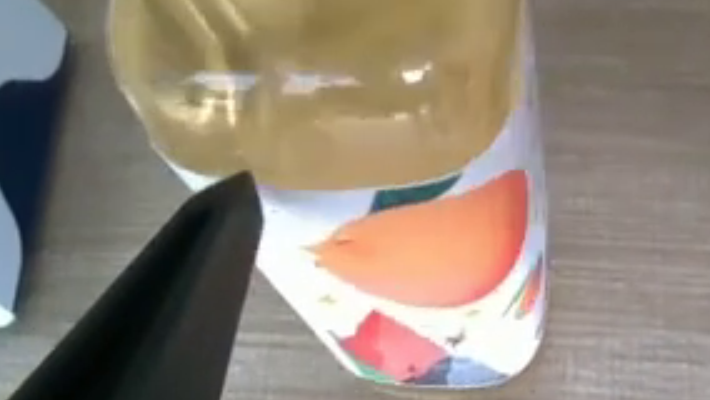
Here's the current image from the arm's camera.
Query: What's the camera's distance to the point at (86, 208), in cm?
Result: 28.3 cm, roughly.
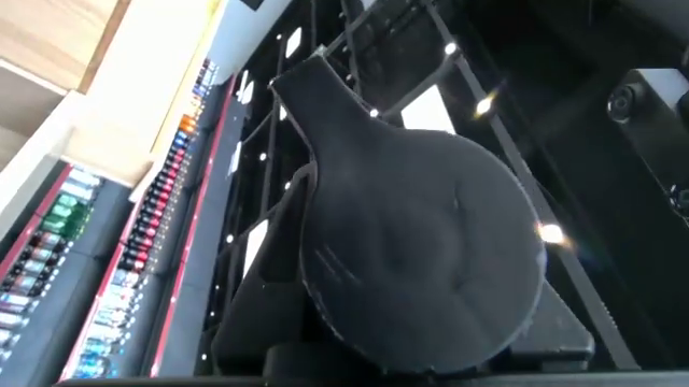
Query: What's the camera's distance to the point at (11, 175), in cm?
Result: 48.4 cm, roughly.
